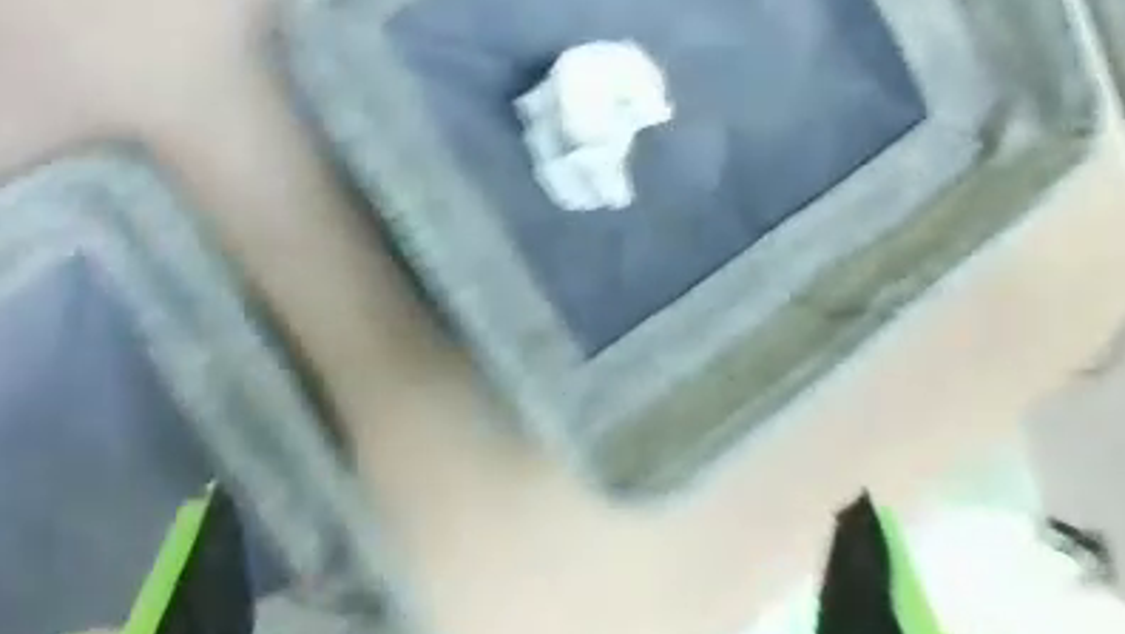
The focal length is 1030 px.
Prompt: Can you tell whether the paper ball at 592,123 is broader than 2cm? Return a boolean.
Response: True

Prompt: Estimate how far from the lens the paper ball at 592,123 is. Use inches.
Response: That's 13.9in.

